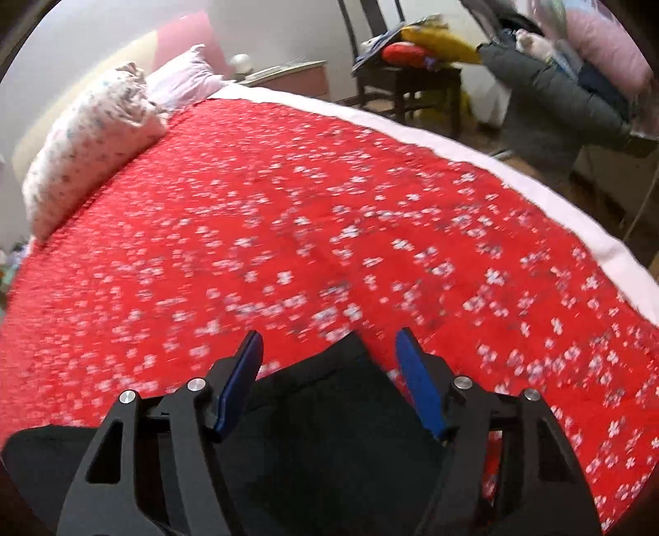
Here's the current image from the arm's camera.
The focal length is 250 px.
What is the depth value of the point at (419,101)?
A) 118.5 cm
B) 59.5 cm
A
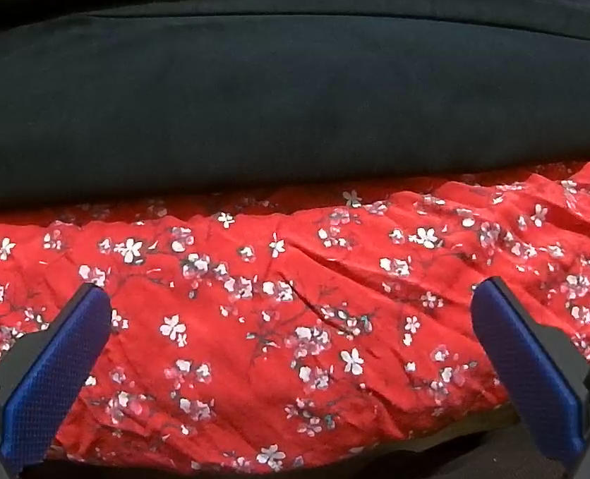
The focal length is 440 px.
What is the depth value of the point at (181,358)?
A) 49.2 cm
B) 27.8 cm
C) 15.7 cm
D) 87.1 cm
C
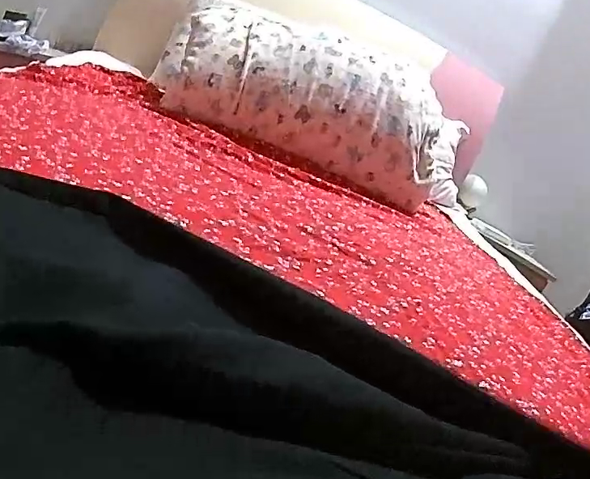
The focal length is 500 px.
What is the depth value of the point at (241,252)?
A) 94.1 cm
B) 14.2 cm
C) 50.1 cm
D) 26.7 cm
C
